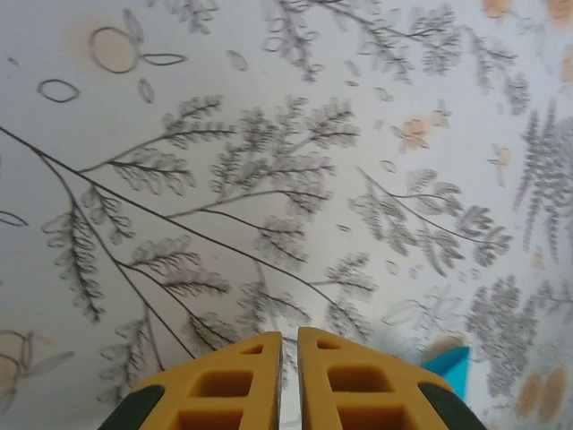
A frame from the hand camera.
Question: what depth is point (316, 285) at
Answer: ~11.1 cm.

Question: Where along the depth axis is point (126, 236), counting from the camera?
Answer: ~7.9 cm.

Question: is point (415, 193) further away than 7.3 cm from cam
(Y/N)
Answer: Y.

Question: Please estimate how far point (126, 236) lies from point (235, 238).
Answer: ~2.7 cm.

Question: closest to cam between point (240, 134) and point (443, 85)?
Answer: Point (240, 134).

